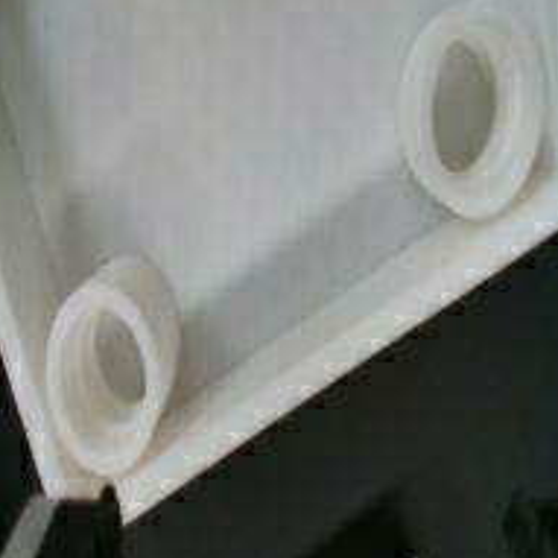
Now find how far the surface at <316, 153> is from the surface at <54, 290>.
It comes to 3.7 in.
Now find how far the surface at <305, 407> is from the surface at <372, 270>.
It comes to 1.4 in.
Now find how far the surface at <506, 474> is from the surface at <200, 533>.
It comes to 4.4 in.
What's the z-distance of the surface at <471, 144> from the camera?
The camera is 6.0 in from the surface at <471, 144>.
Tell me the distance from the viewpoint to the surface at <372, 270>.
Depth: 6.3 in.
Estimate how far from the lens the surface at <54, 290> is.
6.3 in from the camera.
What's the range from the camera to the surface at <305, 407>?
6.5 in or so.
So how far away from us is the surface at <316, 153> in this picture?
It's 6.1 in away.
